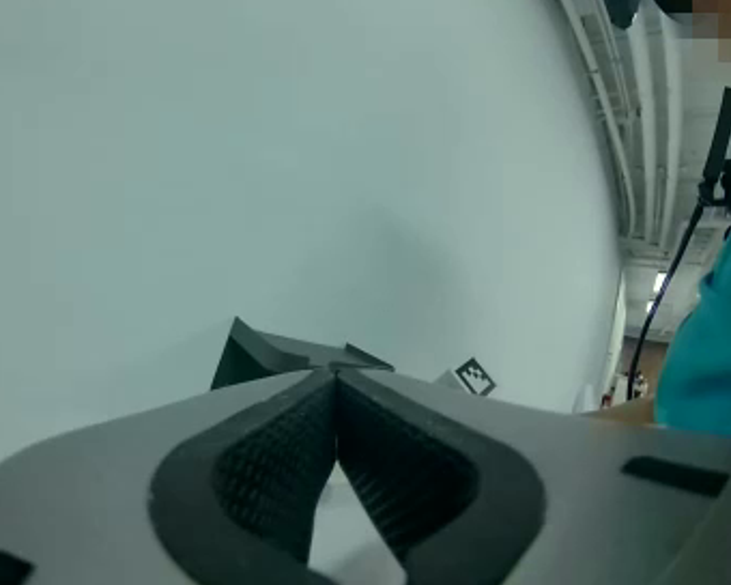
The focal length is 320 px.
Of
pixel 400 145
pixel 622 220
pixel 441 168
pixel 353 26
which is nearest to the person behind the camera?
pixel 353 26

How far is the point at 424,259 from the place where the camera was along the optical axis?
54.5 cm

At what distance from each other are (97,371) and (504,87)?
0.935 metres

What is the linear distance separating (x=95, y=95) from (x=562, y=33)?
5.799ft

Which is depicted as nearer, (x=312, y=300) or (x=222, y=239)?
(x=222, y=239)

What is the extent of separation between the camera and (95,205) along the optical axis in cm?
21.3

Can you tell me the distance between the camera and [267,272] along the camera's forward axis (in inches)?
13.66

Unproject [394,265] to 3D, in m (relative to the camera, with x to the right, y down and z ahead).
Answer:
(0.044, -0.040, 0.493)

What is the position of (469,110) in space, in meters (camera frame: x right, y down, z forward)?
(0.220, -0.356, 0.575)

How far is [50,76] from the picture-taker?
0.501ft

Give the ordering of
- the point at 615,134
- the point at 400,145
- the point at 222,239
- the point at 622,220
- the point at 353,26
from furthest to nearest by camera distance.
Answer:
the point at 622,220, the point at 615,134, the point at 400,145, the point at 353,26, the point at 222,239

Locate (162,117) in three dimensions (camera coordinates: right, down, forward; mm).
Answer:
(-185, -153, 230)

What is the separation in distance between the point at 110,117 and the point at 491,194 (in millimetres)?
703

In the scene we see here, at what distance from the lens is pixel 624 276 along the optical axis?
4.086 meters

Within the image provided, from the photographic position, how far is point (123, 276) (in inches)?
9.63

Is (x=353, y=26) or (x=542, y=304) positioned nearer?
(x=353, y=26)

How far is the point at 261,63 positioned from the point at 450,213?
1.362 feet

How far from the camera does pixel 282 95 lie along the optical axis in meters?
0.307

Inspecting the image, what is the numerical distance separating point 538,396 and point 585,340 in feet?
3.412

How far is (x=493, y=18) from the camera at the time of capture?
0.609m

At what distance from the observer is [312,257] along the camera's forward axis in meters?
0.386

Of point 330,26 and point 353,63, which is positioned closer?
point 330,26

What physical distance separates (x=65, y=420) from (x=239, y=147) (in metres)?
0.318
